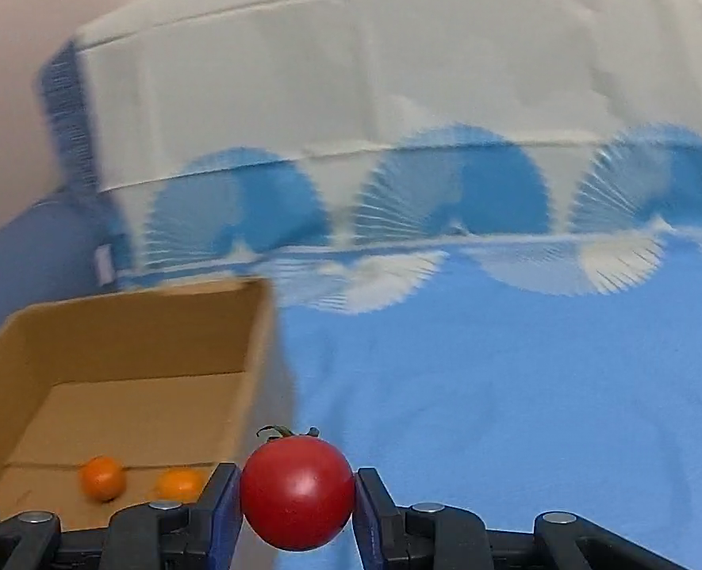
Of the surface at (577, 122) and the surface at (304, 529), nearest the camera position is the surface at (304, 529).
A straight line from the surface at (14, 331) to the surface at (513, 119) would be 64 cm long.
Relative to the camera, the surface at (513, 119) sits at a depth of 73 cm.
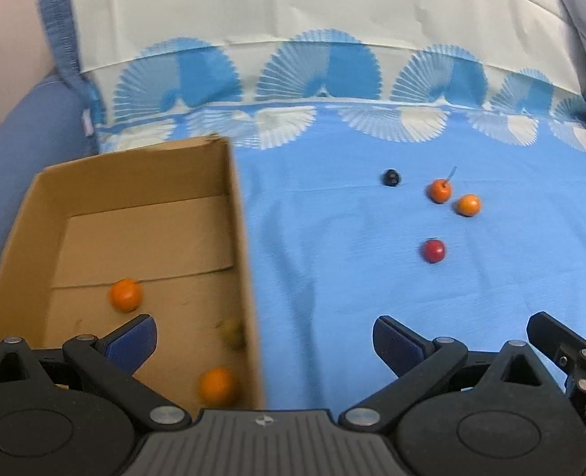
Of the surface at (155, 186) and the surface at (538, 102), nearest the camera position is the surface at (155, 186).
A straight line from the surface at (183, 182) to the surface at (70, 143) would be 26 cm long.
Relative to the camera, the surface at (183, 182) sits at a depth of 43 cm.
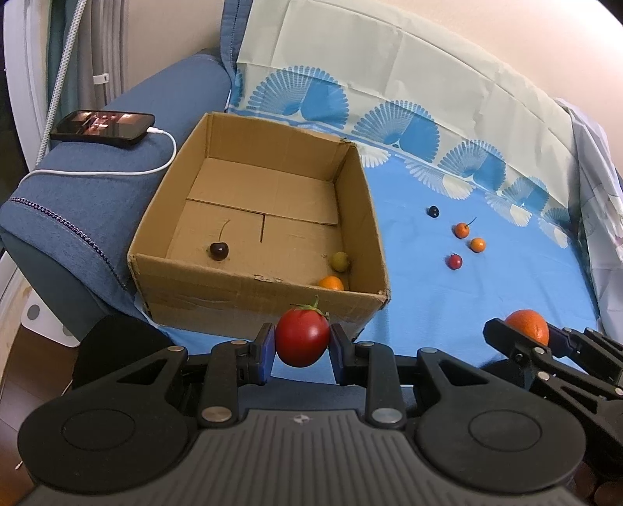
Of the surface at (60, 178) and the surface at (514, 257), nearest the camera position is the surface at (60, 178).
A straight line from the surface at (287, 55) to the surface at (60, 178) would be 61 cm long.
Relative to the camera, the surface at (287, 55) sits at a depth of 60 cm.
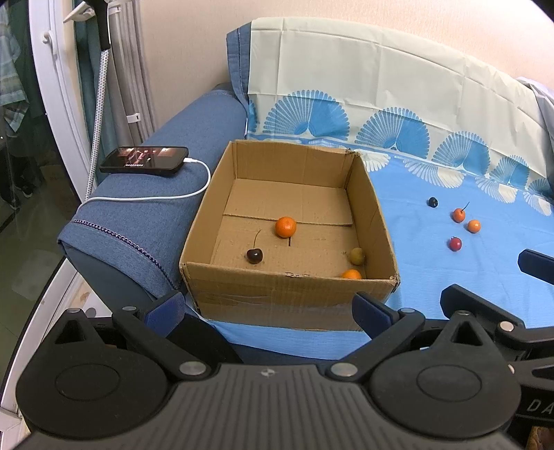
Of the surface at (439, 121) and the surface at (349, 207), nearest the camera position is the surface at (349, 207).
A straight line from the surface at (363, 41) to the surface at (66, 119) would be 111 cm long.
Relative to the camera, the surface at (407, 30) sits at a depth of 60 cm.
